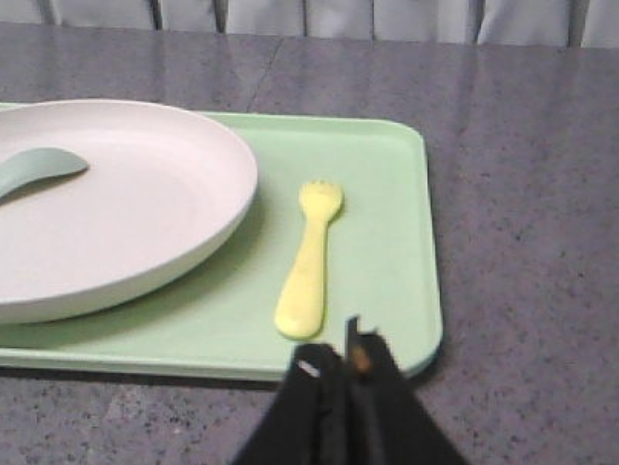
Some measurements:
- Which has the lower depth value, pixel (336,146) or pixel (595,72)? Return JSON.
- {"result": "pixel (336,146)"}
- What's the distance from my viewpoint to pixel (558,209)? Measure in mm. A rough figure will do. Return JSON.
- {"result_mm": 456}
- How far does the camera sit from pixel (333,168)? Measure in mm. A rough figure will do. Return JSON.
- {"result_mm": 496}
- depth of pixel (498,46)
Measure in mm. A rough figure will do. Return JSON.
- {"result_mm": 728}
- Is it pixel (123,415) or pixel (553,175) that's closer to the camera? Return JSON.
- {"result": "pixel (123,415)"}
